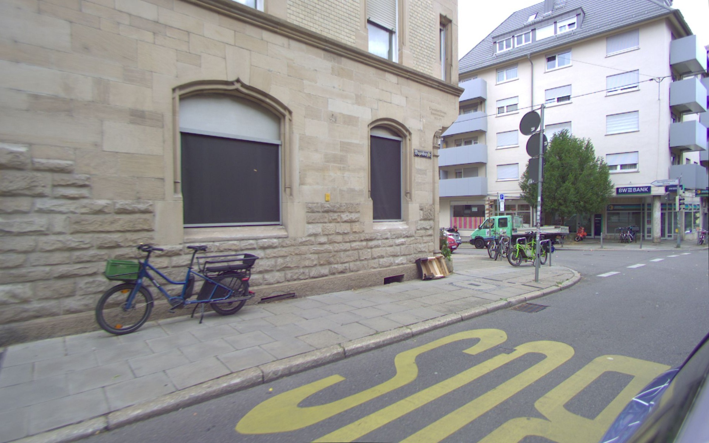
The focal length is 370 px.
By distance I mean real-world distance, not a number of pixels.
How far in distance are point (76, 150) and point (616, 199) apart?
3613 cm

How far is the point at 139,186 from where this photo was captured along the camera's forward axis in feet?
16.8

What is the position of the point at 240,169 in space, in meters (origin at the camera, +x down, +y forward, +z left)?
(-0.79, 6.25, 1.87)

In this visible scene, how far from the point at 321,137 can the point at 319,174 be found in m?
0.69

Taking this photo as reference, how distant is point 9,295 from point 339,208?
5018 mm

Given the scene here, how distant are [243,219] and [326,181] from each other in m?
1.79

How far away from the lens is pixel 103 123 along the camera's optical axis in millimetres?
4850

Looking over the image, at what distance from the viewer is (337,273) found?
289 inches

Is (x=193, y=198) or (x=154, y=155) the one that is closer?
(x=154, y=155)

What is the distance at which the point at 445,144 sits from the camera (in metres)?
36.5

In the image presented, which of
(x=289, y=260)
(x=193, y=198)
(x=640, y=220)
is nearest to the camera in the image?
(x=193, y=198)

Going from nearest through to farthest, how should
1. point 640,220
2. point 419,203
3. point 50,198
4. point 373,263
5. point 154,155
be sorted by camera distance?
1. point 50,198
2. point 154,155
3. point 373,263
4. point 419,203
5. point 640,220

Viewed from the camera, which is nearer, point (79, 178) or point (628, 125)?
point (79, 178)

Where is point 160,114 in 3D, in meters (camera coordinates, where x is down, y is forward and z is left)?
(-1.43, 5.30, 2.74)

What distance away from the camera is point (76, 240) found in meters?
4.63

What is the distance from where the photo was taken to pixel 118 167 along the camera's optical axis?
497cm

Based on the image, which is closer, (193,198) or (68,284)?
(68,284)

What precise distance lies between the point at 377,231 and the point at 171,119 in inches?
180

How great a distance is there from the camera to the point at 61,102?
4.57 m

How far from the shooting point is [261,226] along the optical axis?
21.2 feet

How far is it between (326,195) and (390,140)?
8.06 ft

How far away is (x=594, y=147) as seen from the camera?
26.9 metres

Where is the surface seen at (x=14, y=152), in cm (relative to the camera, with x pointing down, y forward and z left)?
(-72, 424, 388)
